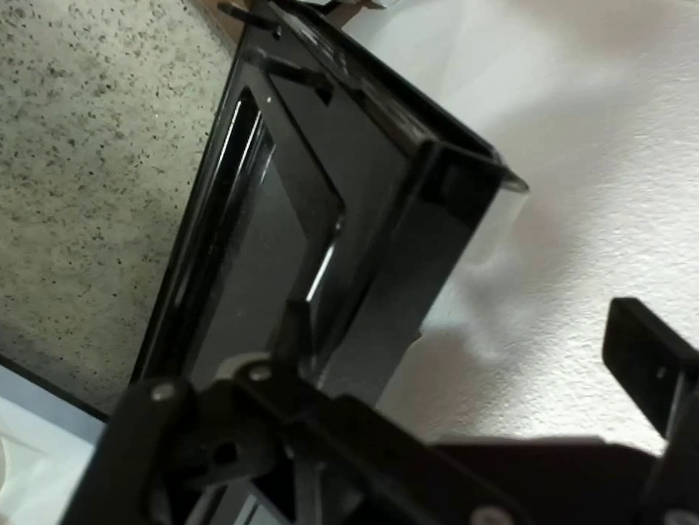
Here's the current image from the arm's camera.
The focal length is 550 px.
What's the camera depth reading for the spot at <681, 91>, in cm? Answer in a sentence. The spot at <681, 91> sits about 45.0 cm away.
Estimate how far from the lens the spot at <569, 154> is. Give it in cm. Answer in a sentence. It's roughly 48.0 cm from the lens.
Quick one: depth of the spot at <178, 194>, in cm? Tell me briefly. Approximately 41.1 cm.
